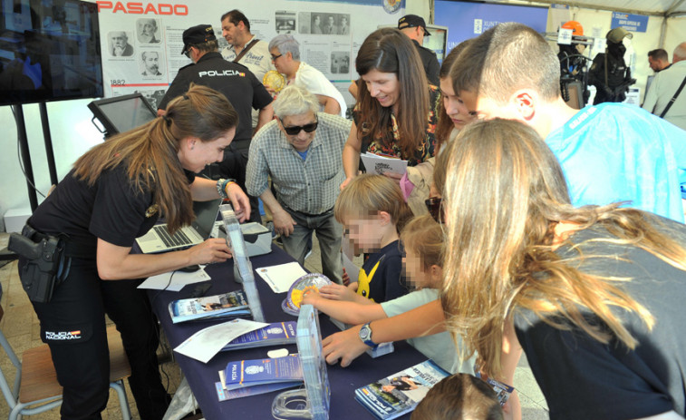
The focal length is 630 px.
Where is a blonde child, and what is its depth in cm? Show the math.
Location: (426, 291)
Edges: (406, 226), (415, 347)
Span in pixels = sqrt((415 - 406)^2 + (347 - 226)^2) = 121 px
Actual span: about 33.6 cm
Depth = focal length * actual span / span in pixels = 630 * 33.6 / 121 = 174.9 cm
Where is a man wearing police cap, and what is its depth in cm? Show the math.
Location: (230, 88)
Edges: (194, 26), (259, 220)
Span in pixels = sqrt((259 - 194)^2 + (220 - 26)^2) = 205 px
Actual span: about 108.6 cm
Depth = focal length * actual span / span in pixels = 630 * 108.6 / 205 = 333.7 cm
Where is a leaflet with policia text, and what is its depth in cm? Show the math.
Location: (209, 307)
Edges: (169, 311), (246, 303)
Span in pixels = sqrt((246 - 169)^2 + (311 - 303)^2) = 77 px
Actual span: about 23.1 cm
Depth = focal length * actual span / span in pixels = 630 * 23.1 / 77 = 189.0 cm
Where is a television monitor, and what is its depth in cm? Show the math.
Location: (121, 112)
Edges: (93, 114), (154, 110)
Span in pixels = sqrt((154 - 93)^2 + (114 - 110)^2) = 61 px
Actual span: about 27.8 cm
Depth = focal length * actual span / span in pixels = 630 * 27.8 / 61 = 287.1 cm
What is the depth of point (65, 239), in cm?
185.9
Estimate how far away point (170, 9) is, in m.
4.211
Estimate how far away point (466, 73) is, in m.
1.590
